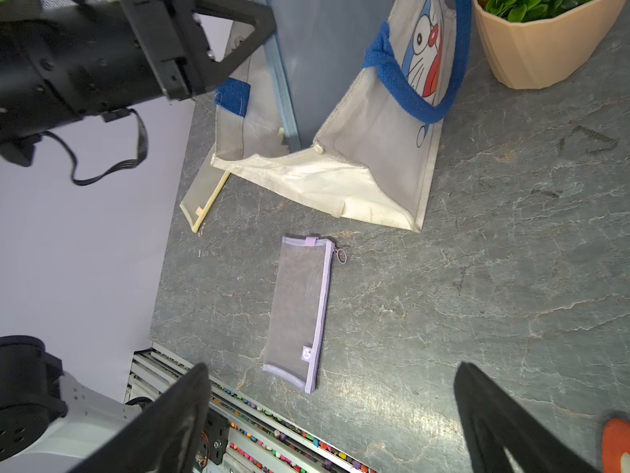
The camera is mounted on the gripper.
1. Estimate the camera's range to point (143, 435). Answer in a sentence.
Point (143, 435) sits 6.9 cm from the camera.
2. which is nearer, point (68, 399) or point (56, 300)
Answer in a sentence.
In the comparison between point (68, 399) and point (56, 300), the closer to the camera is point (68, 399).
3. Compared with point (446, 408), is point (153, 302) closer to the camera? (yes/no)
No.
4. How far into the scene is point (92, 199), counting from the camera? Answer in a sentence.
Point (92, 199) sits 66.3 cm from the camera.
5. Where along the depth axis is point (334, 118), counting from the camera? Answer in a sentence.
Looking through the camera, point (334, 118) is about 18.9 cm away.
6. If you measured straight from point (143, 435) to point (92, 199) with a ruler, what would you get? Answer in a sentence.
The segment joining point (143, 435) and point (92, 199) has a length of 77.8 cm.
